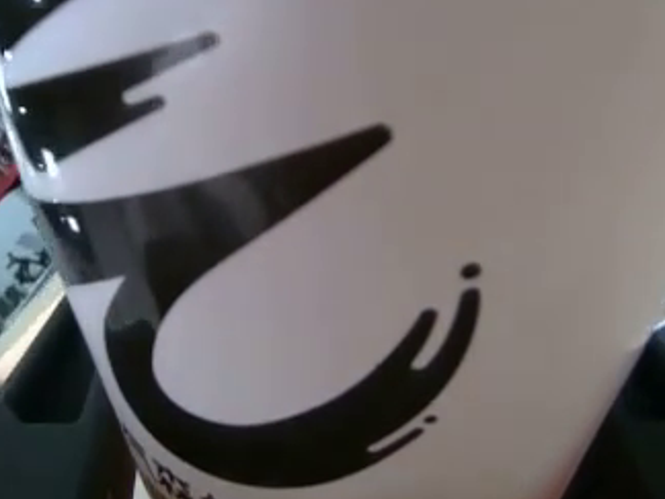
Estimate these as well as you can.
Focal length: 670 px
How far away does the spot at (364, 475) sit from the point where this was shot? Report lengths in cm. 6.8 cm
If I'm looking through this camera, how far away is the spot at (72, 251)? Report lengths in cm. 6.3 cm
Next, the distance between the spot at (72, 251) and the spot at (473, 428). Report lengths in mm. 42 mm
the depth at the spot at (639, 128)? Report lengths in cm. 5.4 cm
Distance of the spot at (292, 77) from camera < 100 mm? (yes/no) yes
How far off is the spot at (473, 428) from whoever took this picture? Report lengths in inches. 2.6 in
